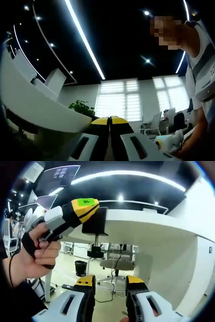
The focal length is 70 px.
The range from the camera to the clamp at 95,229 is 12.9 cm.
The scene depth at the bench at 151,233 is 18.1 cm.
Measured in 3D, the distance from the bench at 151,233 to the point at 119,267 is 81.8 cm.
Relative to the camera, the point at 136,191 sits at a depth of 217.1 cm.
